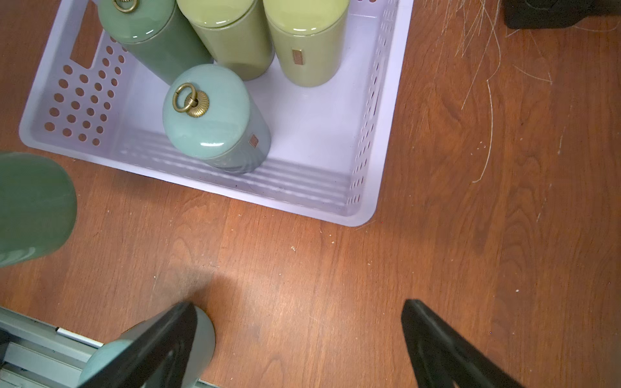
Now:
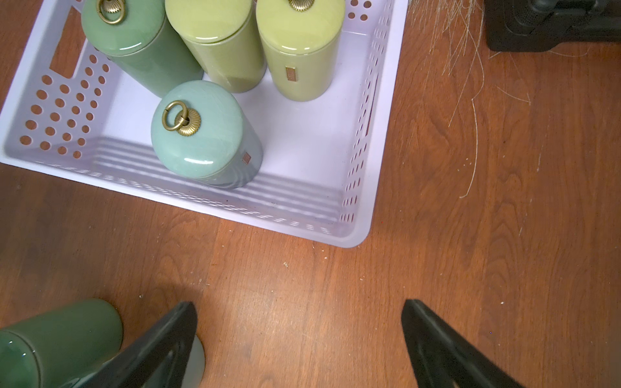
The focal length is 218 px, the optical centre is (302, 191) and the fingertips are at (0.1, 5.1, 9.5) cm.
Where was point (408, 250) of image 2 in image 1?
[417, 236]
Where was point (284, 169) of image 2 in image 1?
[291, 155]
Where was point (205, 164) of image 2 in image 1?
[214, 146]
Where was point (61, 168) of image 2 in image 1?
[82, 153]
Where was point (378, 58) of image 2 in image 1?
[386, 38]
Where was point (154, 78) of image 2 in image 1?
[166, 67]
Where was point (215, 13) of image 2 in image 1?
out of view
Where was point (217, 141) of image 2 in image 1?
[225, 123]
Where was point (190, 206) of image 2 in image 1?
[202, 187]
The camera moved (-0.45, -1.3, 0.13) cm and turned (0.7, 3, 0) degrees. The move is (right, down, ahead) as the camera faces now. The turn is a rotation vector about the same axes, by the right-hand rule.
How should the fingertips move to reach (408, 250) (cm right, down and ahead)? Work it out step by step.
Match in image 1: (417, 236)
Lens distortion: small
Without the rotation = (417, 236) rotated by (-0.7, -3, 0) degrees = (403, 238)
Shift in y = 238 - 250 = -12 px
Pixels from centre = 238 - 191 = 47 px
Depth = (focal length * move down - pixels from centre * move ahead) / shift = (218 * (-1.3) - 47 * 0.13) / (-12) = (-283.4 - 6.11) / (-12) = -289.51 / (-12) = 24.1 cm
Right of the camera: about 11.8 cm
Down from the camera: about 6.1 cm
Offset = (right, down, depth) - fingertips = (11.8, 6.1, 24.1) - (0.1, 5.1, 9.5) = (11.7, 1.0, 14.6) cm
Would the fingertips close on that exact spot? no
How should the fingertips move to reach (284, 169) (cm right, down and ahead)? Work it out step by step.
Match in image 1: (291, 155)
Lens distortion: small
Without the rotation = (291, 155) rotated by (-0.7, -3, 0) degrees = (280, 158)
Shift in y = 158 - 169 = -11 px
Pixels from centre = 158 - 191 = -33 px
Depth = (focal length * move down - pixels from centre * move ahead) / shift = (218 * (-1.3) - (-33) * 0.13) / (-11) = (-283.4 - (-4.29)) / (-11) = -279.11 / (-11) = 25.4 cm
Right of the camera: about -2.1 cm
Down from the camera: about -2.4 cm
Offset = (right, down, depth) - fingertips = (-2.1, -2.4, 25.4) - (0.1, 5.1, 9.5) = (-2.2, -7.5, 15.9) cm
Would the fingertips close on that exact spot? no
